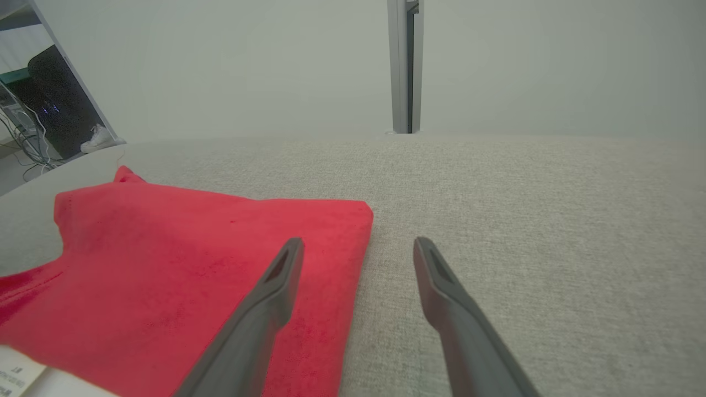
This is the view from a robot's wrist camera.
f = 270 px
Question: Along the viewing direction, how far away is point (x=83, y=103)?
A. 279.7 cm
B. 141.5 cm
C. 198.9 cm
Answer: B. 141.5 cm

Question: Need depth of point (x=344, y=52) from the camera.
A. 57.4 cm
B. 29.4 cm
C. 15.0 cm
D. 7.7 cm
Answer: A. 57.4 cm

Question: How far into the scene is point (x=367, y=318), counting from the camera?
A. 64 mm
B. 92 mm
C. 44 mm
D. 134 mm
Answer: D. 134 mm

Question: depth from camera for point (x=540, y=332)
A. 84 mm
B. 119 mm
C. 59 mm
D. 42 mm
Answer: B. 119 mm

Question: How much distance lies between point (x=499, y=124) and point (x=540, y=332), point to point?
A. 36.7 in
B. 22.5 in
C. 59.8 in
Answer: B. 22.5 in

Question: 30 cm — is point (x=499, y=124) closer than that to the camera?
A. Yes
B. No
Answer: B. No

